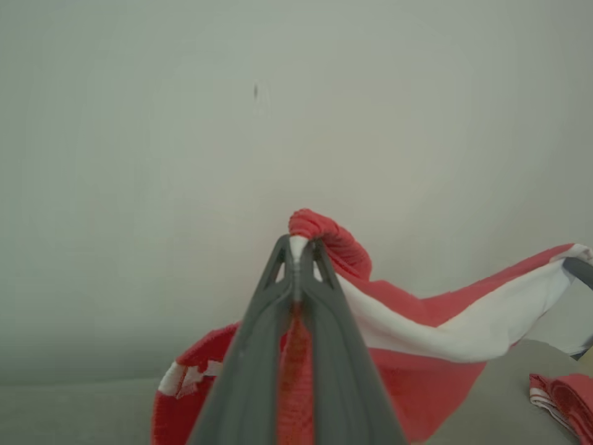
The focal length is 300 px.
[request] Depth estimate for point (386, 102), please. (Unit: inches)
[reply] 13.6 inches
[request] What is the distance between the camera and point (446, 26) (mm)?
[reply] 328 millimeters
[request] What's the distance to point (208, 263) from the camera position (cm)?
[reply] 36.1 centimeters
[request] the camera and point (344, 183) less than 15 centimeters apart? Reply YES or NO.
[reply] NO
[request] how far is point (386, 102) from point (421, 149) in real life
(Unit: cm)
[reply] 8.6 centimeters
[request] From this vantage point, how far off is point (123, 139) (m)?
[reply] 0.271 meters
